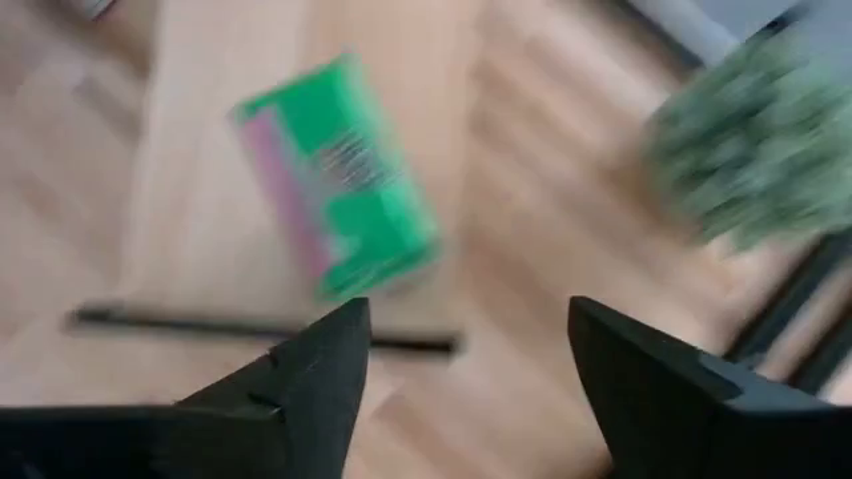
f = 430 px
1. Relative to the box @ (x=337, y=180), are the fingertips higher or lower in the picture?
lower
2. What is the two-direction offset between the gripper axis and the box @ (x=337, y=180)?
4.0 centimetres left; 2.7 centimetres up
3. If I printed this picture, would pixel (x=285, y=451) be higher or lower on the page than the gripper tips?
lower
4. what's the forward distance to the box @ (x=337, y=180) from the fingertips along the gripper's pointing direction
3.3 centimetres
